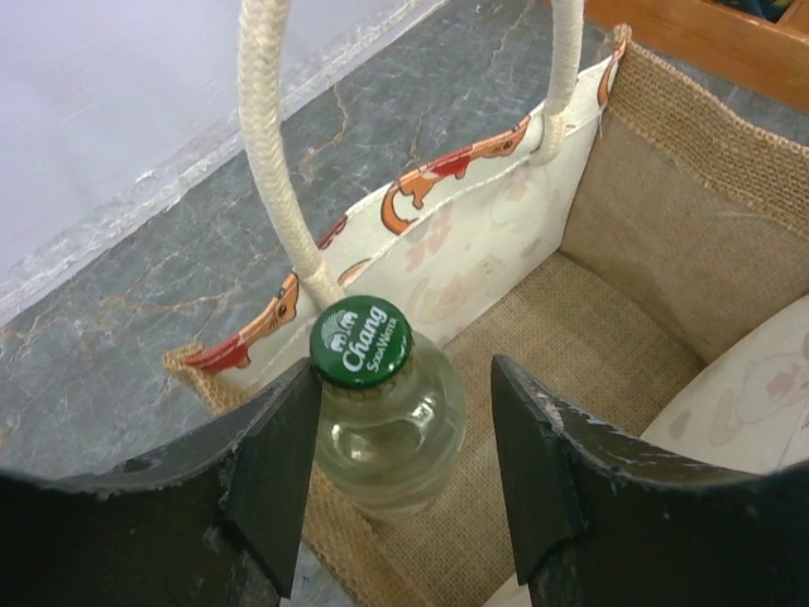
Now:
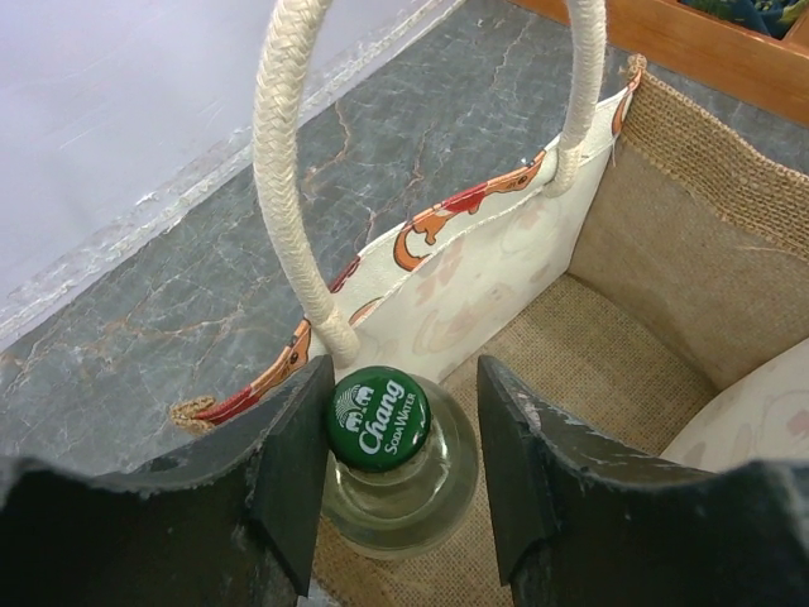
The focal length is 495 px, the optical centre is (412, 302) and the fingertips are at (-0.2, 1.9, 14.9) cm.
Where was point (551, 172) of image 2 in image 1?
[537, 139]
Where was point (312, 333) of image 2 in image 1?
[300, 287]
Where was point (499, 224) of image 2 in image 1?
[488, 192]
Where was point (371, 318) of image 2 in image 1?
[359, 279]
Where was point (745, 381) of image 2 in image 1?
[730, 351]
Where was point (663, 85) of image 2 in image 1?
[646, 53]
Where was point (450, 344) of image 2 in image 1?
[442, 317]
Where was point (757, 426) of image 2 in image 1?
[739, 390]
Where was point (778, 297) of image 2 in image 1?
[760, 264]
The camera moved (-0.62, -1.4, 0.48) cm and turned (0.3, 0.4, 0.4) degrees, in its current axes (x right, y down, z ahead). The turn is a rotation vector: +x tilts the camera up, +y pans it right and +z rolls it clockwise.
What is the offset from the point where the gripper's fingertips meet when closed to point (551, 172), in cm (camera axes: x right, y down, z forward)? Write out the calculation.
In image 1: (537, 139)
Lens distortion: small
Without the rotation = (537, 139) rotated by (-0.3, -0.4, -0.4) degrees = (532, 141)
Parallax in y = 141 - 172 = -31 px
Pixels from centre = 141 - 302 = -161 px
Depth = (focal length × move down - pixels from centre × move ahead) / parallax = (495 × (-1.4) - (-161) × 0.48) / (-31) = (-693 - (-77.28)) / (-31) = -615.72 / (-31) = 19.9 cm
Right of the camera = (x - centre x) × depth / focal length = (551 - 412) × 19.9 / 495 = 5.6 cm
Down from the camera = (y - centre y) × depth / focal length = (172 - 302) × 19.9 / 495 = -5.2 cm
Offset = (right, down, depth) - fingertips = (5.6, -5.2, 19.9) - (-0.2, 1.9, 14.9) = (5.8, -7.1, 5.0) cm
Between the fingers? no
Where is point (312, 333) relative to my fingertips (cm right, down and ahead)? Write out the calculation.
In image 1: (300, 287)
Lens distortion: small
Without the rotation = (300, 287) rotated by (-0.3, -0.4, -0.4) degrees = (296, 290)
Parallax in y = 290 - 333 = -43 px
Pixels from centre = 290 - 302 = -12 px
Depth = (focal length × move down - pixels from centre × move ahead) / parallax = (495 × (-1.4) - (-12) × 0.48) / (-43) = (-693 - (-5.76)) / (-43) = -687.24 / (-43) = 16.0 cm
Right of the camera = (x - centre x) × depth / focal length = (312 - 412) × 16.0 / 495 = -3.2 cm
Down from the camera = (y - centre y) × depth / focal length = (333 - 302) × 16.0 / 495 = 1.0 cm
Offset = (right, down, depth) - fingertips = (-3.2, 1.0, 16.0) - (-0.2, 1.9, 14.9) = (-3.0, -0.9, 1.1) cm
Between the fingers? maybe
